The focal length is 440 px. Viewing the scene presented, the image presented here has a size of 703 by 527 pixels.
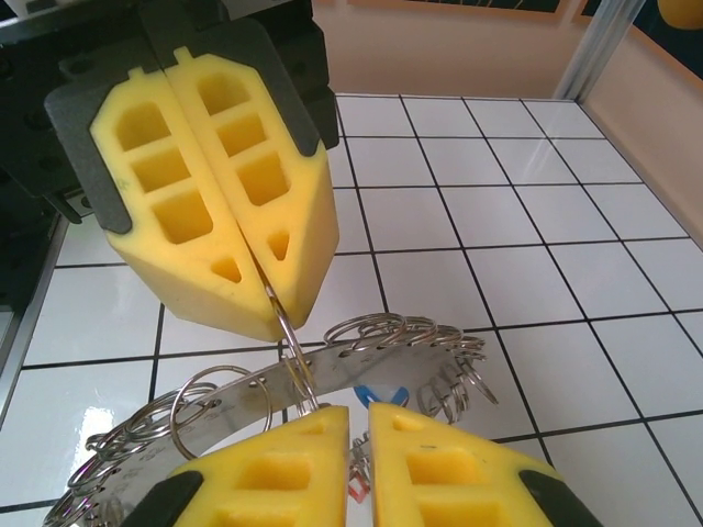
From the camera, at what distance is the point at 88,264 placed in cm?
39.8

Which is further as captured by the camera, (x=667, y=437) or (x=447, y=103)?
(x=447, y=103)

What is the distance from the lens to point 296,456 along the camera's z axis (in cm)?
7.0

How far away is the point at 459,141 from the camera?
23.42 inches

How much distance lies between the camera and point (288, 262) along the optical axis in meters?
0.090

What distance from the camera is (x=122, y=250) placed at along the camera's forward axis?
8.7cm

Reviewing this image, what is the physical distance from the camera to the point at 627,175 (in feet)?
1.946

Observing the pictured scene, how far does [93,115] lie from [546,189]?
0.554m

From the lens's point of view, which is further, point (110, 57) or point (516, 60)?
point (516, 60)

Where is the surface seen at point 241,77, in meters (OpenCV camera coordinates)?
(-0.025, -0.044, 0.099)

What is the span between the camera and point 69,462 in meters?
0.295

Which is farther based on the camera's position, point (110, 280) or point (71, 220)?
point (110, 280)

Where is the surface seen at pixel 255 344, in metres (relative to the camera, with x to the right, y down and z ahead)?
(-0.081, 0.064, 0.367)

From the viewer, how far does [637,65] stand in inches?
25.15

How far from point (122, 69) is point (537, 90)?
0.792 metres

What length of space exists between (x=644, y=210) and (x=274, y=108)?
598mm

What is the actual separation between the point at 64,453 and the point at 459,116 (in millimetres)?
603
